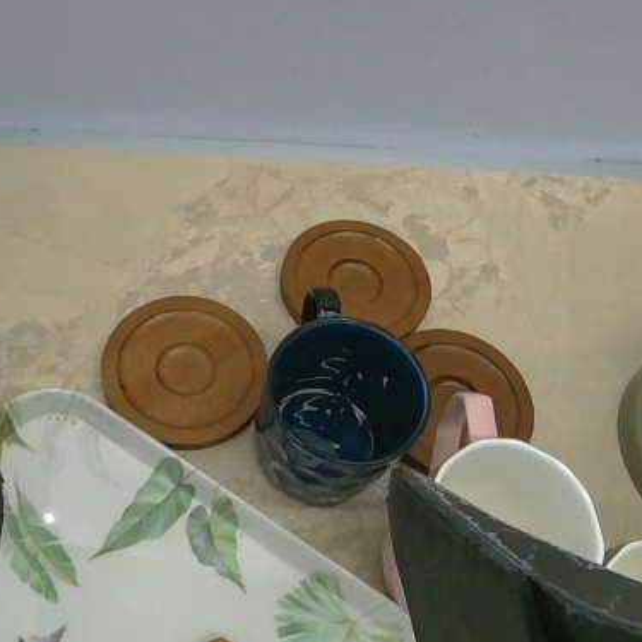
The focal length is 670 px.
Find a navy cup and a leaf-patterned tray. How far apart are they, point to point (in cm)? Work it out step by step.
Navy cup: at (346, 401), depth ≈ 41.5 cm
Leaf-patterned tray: at (134, 564), depth ≈ 38.2 cm
Offset in the image plane ≈ 15.7 cm
Depth offset = 41.5 - 38.2 = 3.3 cm
Straight-line distance = √(offset in the image plane² + depth offset²) = √(15.7² + 3.3²) = 16.0 cm
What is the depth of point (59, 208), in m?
0.50
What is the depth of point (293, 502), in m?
0.41
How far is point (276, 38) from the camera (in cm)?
49.2
